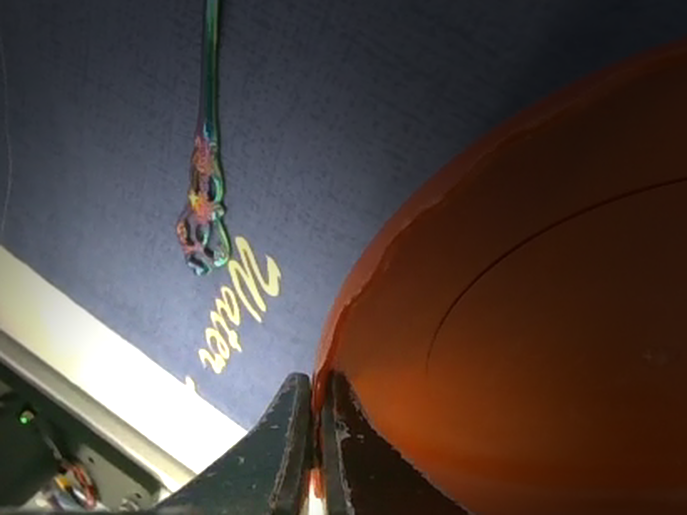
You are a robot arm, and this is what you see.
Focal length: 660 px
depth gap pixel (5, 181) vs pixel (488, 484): 12.3 centimeters
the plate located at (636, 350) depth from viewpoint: 16.3 centimeters
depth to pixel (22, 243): 32.1 centimeters
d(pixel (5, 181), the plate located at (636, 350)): 27.5 centimeters
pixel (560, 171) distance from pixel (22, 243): 27.8 centimeters
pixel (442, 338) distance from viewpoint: 15.4 centimeters
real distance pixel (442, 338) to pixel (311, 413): 4.8 centimeters
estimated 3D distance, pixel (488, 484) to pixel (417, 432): 3.1 centimeters
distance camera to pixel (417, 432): 16.5 centimeters
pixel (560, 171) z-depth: 13.1 centimeters
